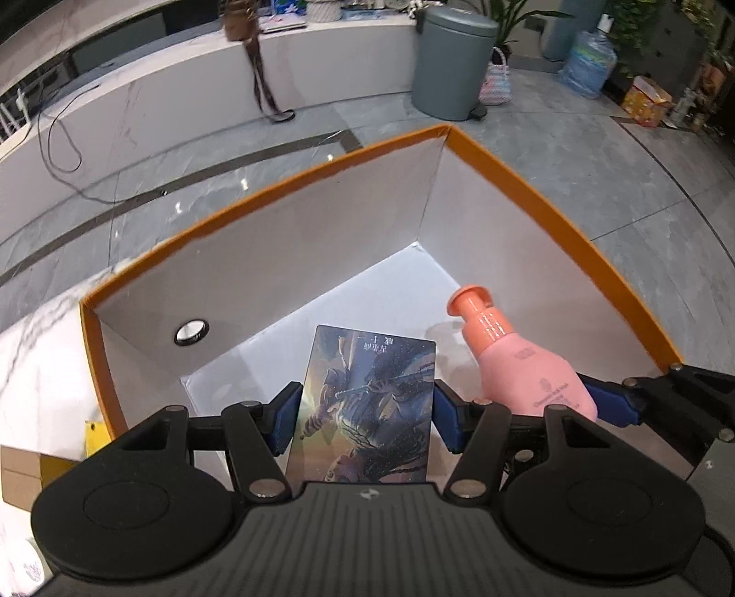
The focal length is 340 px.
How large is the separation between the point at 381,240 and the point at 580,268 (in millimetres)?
134

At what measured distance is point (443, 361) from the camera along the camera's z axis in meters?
0.230

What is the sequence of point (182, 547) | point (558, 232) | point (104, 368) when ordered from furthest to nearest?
point (558, 232), point (104, 368), point (182, 547)

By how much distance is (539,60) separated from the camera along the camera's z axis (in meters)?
1.433

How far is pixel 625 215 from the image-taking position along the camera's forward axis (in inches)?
37.30

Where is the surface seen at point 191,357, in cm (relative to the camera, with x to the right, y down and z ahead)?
(-11.3, 3.2, 19.6)

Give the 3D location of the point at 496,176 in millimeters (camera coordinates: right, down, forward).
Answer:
(70, -72, 172)

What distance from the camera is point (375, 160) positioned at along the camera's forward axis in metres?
0.165

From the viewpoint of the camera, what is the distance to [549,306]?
189mm

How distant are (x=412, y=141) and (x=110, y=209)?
41.72 inches

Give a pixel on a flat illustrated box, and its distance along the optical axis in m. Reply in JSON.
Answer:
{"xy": [365, 404], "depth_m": 0.135}

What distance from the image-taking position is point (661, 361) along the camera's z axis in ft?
0.420

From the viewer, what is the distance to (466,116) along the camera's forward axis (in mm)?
1079

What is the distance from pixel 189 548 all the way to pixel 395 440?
3.86 inches

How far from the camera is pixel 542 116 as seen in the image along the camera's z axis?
1195mm

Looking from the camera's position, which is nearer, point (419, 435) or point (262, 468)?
point (262, 468)

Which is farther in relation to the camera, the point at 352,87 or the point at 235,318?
the point at 352,87

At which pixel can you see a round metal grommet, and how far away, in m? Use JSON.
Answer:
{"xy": [192, 332], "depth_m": 0.178}

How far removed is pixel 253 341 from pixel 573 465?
20.8 centimetres
